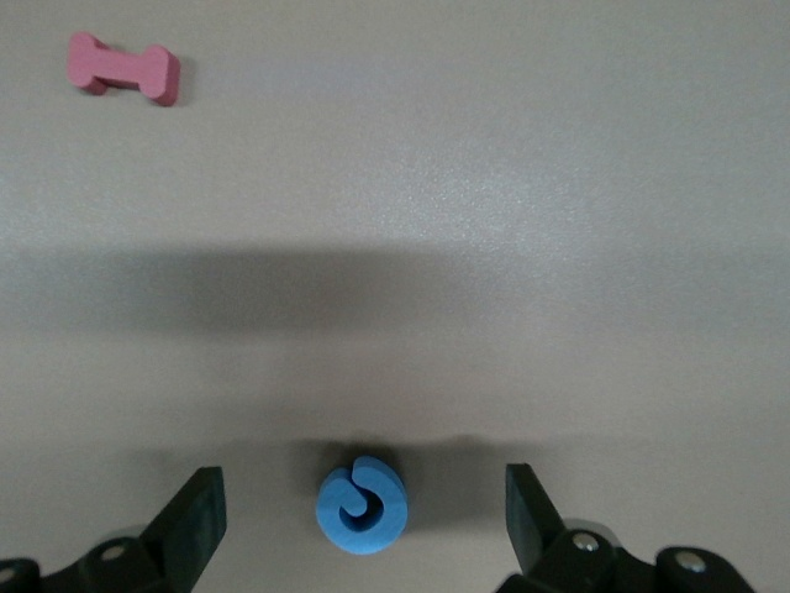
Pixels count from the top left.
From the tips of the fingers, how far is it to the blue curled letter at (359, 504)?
1.4 centimetres
